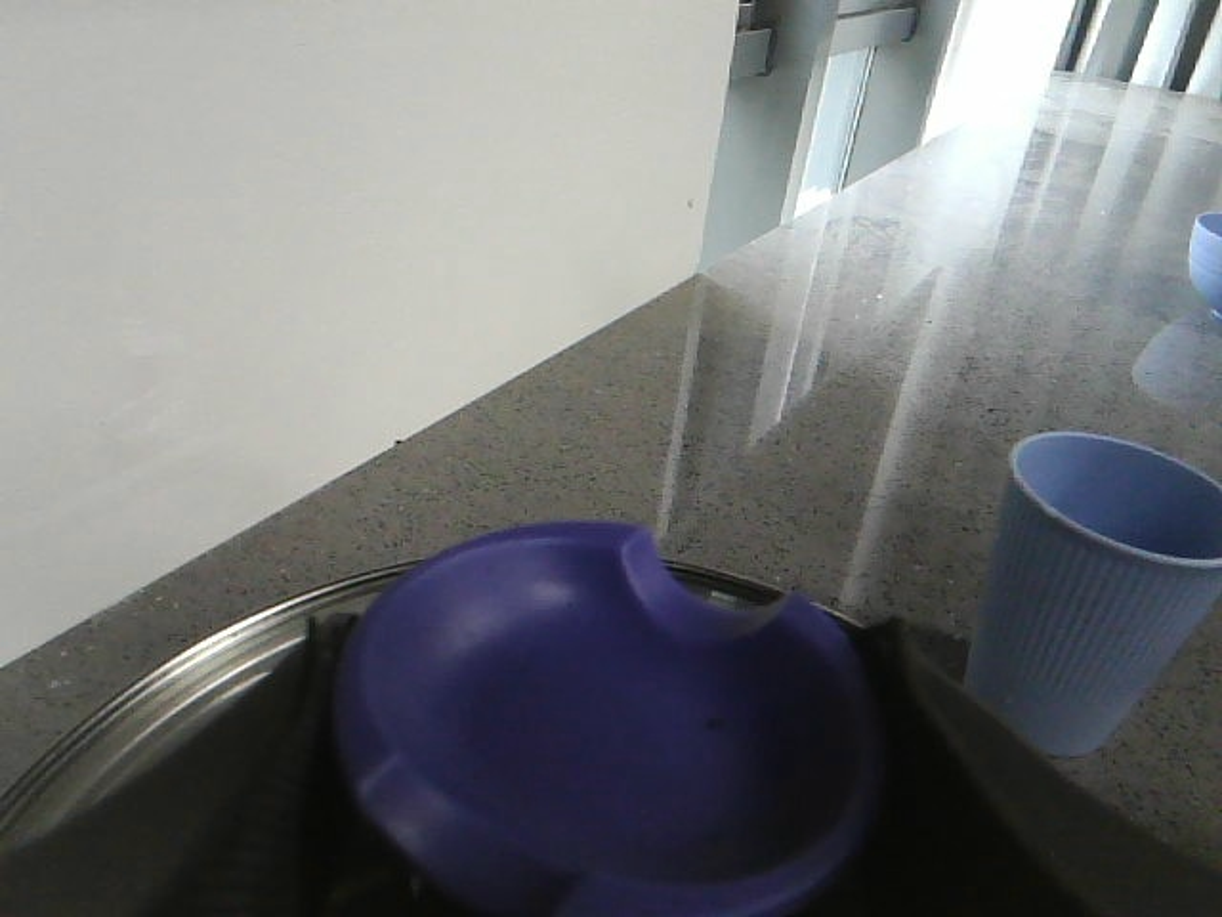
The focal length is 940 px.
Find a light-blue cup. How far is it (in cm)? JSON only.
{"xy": [1104, 574], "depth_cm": 32.1}
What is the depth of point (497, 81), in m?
0.483
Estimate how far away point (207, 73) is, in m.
0.341
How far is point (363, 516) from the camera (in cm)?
44.6
